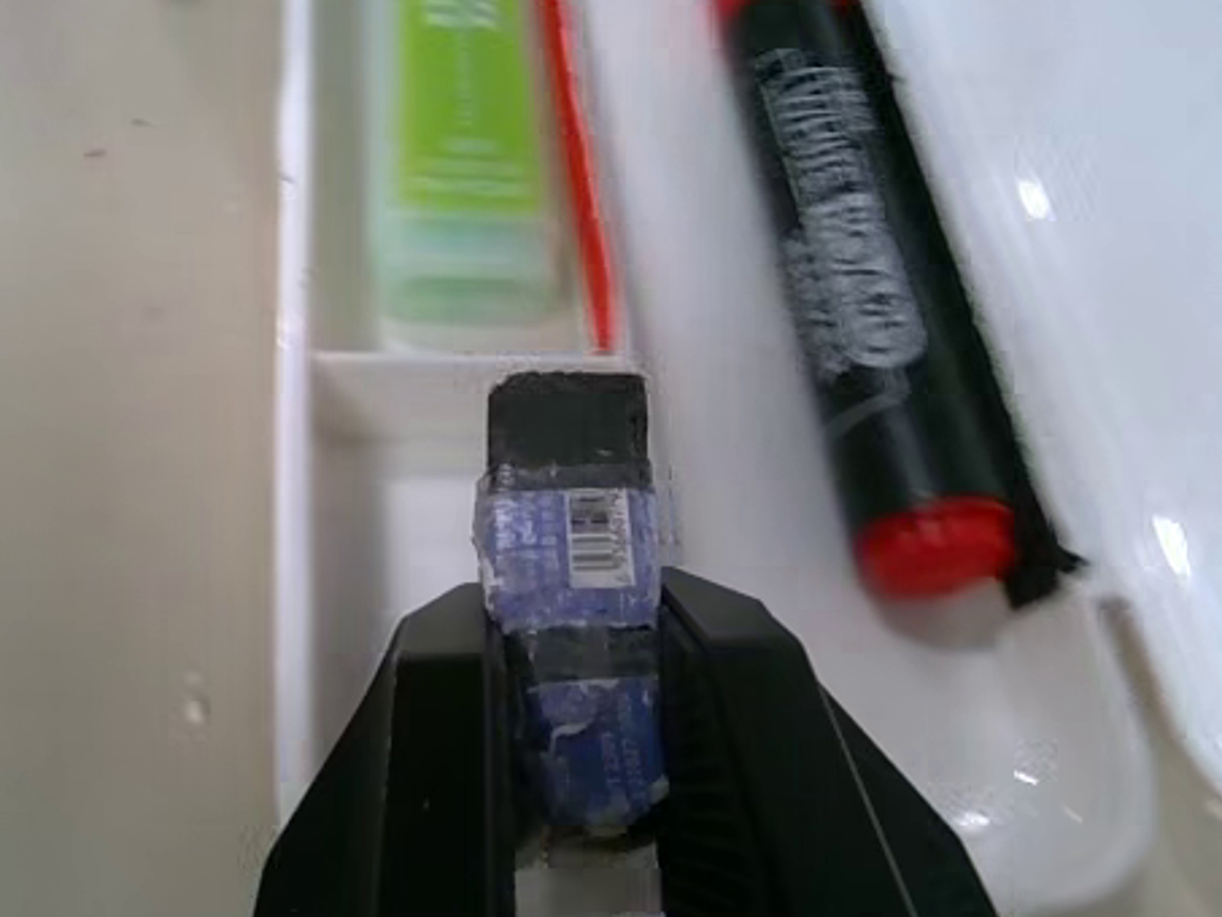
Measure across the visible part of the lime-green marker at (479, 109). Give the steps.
True size ≈ 2.3 cm
Edges: (369, 111), (542, 108)
Apparent size = √((542 − 369)² + (111 − 108)²) = 173 px
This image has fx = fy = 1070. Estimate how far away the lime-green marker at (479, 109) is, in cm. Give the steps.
Depth = focal length × true size ÷ apparent size = 1070 × 2.3 ÷ 173 = 14.2 cm
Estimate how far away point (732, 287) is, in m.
0.151
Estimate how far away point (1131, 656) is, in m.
0.126
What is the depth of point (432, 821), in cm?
6.5
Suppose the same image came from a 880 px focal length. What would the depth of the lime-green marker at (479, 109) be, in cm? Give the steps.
Depth = focal length × true size ÷ apparent size = 880 × 2.3 ÷ 173 = 11.7 cm
